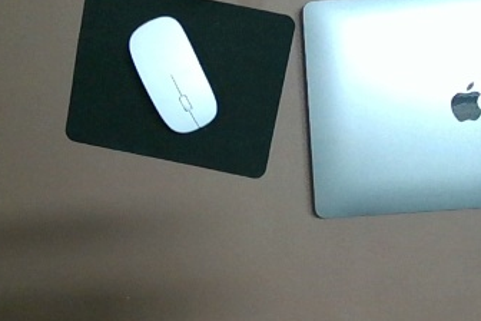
Q: In a pixel editor, which arrow, left or right, would you hold to drag a marker placed on the laptop over to the white mouse?
A: left
Q: With the white mouse in the right hand and the laptop in the left, each pinched across its width, which hand has the smaller gap between its fingers, right arm or left arm?
A: right arm
Q: If the arm swaps the places of the laptop and the white mouse, which way does the white mouse travel in the image, left or right?
A: right
Q: If only a small patch of counter is free, is the laptop the worse one to put there rather than the white mouse?
A: yes
